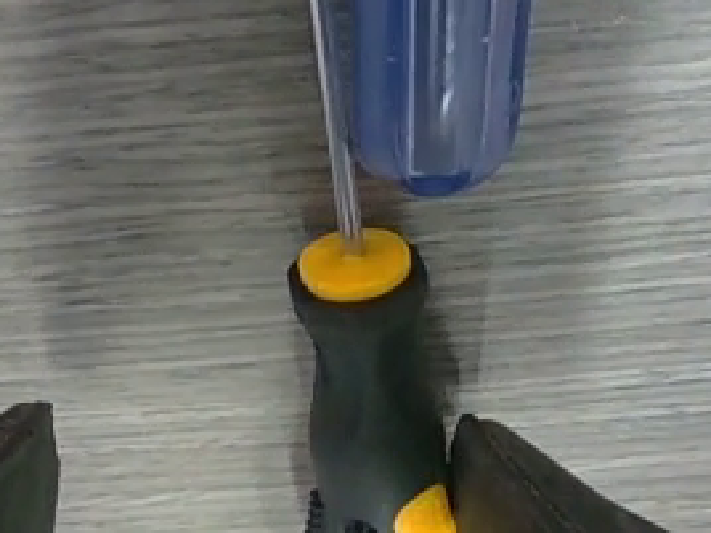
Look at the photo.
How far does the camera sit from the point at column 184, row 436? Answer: I'd estimate 162mm.
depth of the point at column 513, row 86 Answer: That's 112mm.
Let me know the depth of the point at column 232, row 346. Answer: 151mm.
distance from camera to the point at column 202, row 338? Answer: The depth is 150mm.
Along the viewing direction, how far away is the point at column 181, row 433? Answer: 161mm.
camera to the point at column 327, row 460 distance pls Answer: About 143mm from the camera.
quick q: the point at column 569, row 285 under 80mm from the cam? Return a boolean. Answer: false
